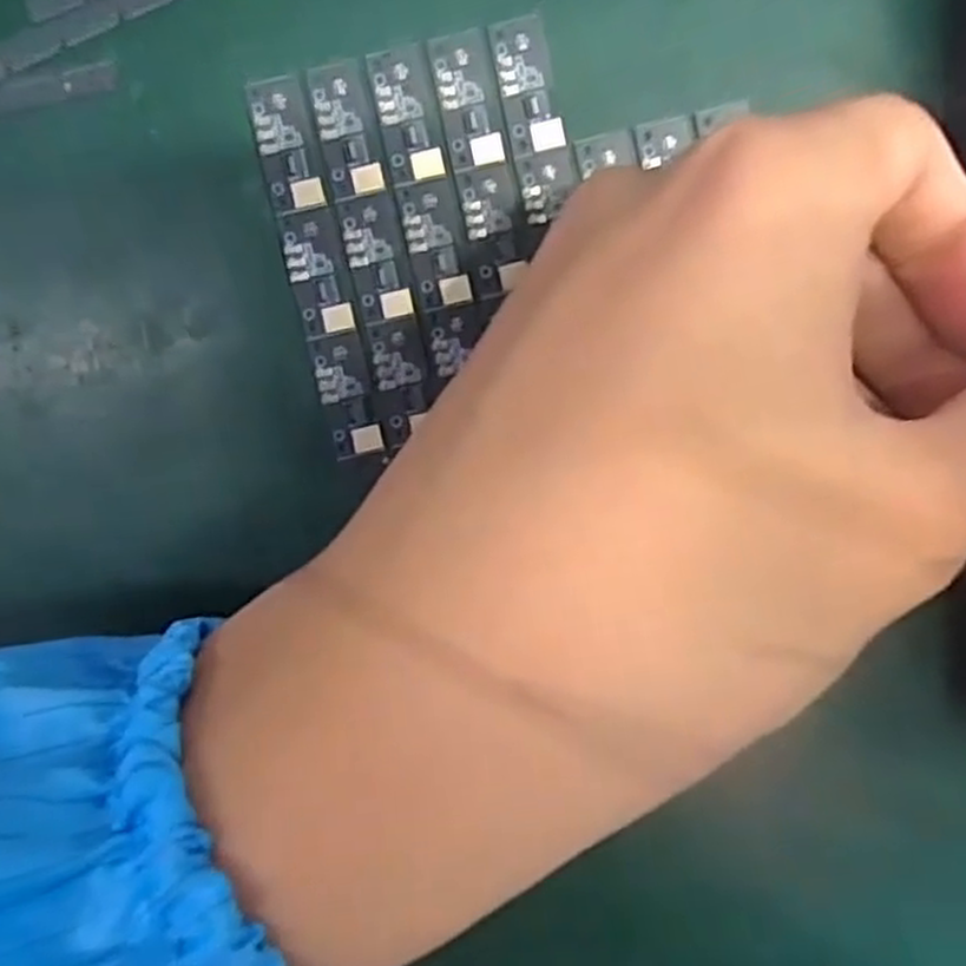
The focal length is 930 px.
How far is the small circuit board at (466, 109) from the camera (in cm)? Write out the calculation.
Edges: (453, 33), (482, 168)
Actual size ~ 2.7 cm
Size in pixels = sqrt((482 - 453)**2 + (168 - 33)**2) = 138 px
Distance from the camera = focal length * actual size / size in pixels = 930 * 2.7 / 138 = 18.2 cm
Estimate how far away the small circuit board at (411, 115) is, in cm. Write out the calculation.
Edges: (392, 48), (424, 182)
Actual size ~ 2.7 cm
Size in pixels = sqrt((424 - 392)**2 + (182 - 48)**2) = 138 px
Distance from the camera = focal length * actual size / size in pixels = 930 * 2.7 / 138 = 18.2 cm
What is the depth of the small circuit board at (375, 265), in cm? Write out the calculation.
Edges: (364, 197), (387, 322)
Actual size ~ 2.5 cm
Size in pixels = sqrt((387 - 364)**2 + (322 - 197)**2) = 127 px
Distance from the camera = focal length * actual size / size in pixels = 930 * 2.5 / 127 = 18.3 cm
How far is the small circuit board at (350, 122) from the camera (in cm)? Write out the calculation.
Edges: (332, 63), (361, 197)
Actual size ~ 2.7 cm
Size in pixels = sqrt((361 - 332)**2 + (197 - 63)**2) = 137 px
Distance from the camera = focal length * actual size / size in pixels = 930 * 2.7 / 137 = 18.3 cm
